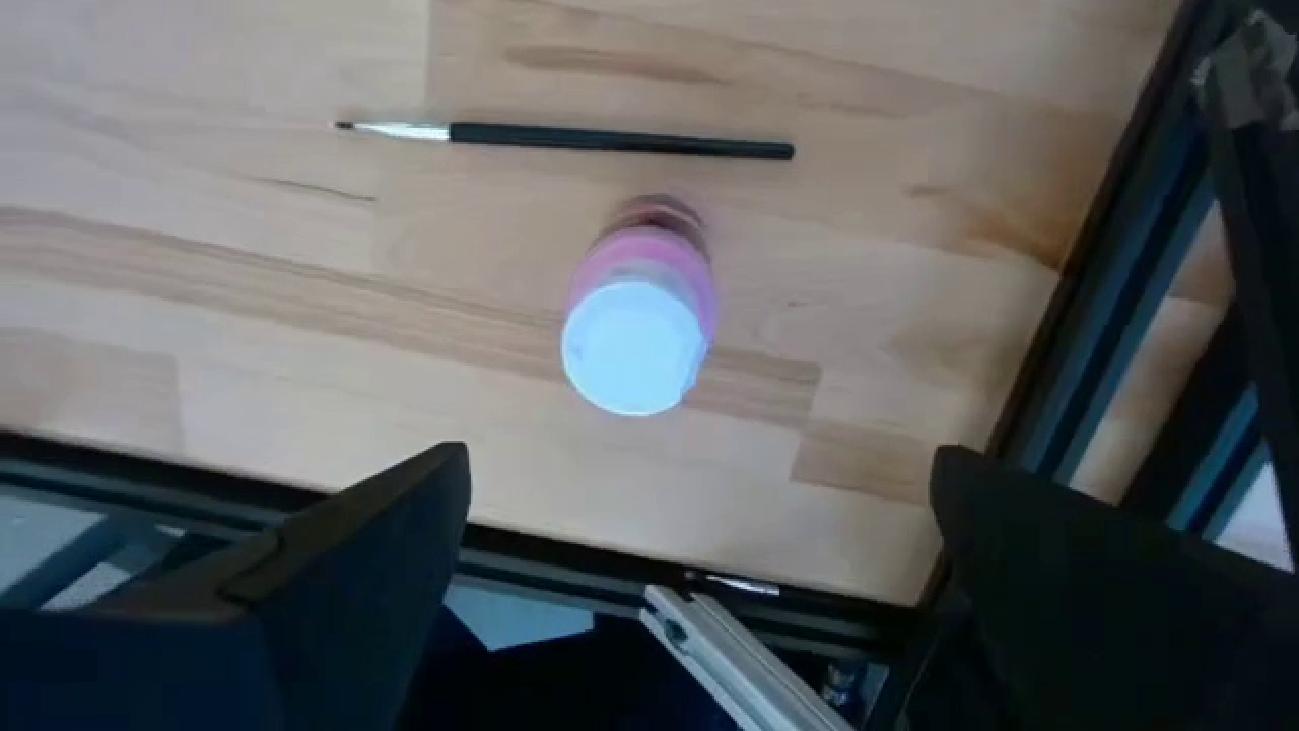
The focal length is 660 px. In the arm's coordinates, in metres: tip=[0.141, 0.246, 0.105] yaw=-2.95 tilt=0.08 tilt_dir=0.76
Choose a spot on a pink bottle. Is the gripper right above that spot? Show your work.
Pink bottle: pixel (634, 323)
Spot straight below the gripper: (704, 275)
Error right in the image ≈ -0.014 m
Error up in the image ≈ 0.019 m (as if seen from straight overhead; perspective puts the point's pixel below the landing spot)
Image right, in the arm's axes = (cos(yaw), sin(yaw)) = (cos(-2.95), sin(-2.95)) = (-0.982, -0.190)
Image up, in the arm's axes = (-sin(yaw), cos(yaw)) = (0.190, -0.982)
Move = error right * image right + error up * image up = -0.014 * (-0.982, -0.190) + 0.019 * (0.190, -0.982) = (0.017, -0.016) m
Goal = tip + move = (0.141, 0.246) + (0.017, -0.016) = (0.158, 0.230) m
Distance to move = sqrt(0.017^2 + (-0.016)^2) = 0.023 m
Lined up (within 0.02 m)? 0.023 >= 0.02, so no
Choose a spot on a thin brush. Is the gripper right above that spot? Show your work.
Thin brush: pixel (589, 141)
Spot straight below the gripper: (704, 275)
Error right in the image ≈ -0.037 m
Error up in the image ≈ 0.042 m
Image right, in the arm's axes = (cos(yaw), sin(yaw)) = (cos(-2.95), sin(-2.95)) = (-0.982, -0.190)
Image up, in the arm's axes = (-sin(yaw), cos(yaw)) = (0.190, -0.982)
Move = error right * image right + error up * image up = -0.037 * (-0.982, -0.190) + 0.042 * (0.190, -0.982) = (0.044, -0.034) m
Goal = tip + move = (0.141, 0.246) + (0.044, -0.034) = (0.185, 0.212) m
Distance to move = sqrt(0.044^2 + (-0.034)^2) = 0.056 m
Lined up (within 0.02 m)? 0.056 >= 0.02, so no
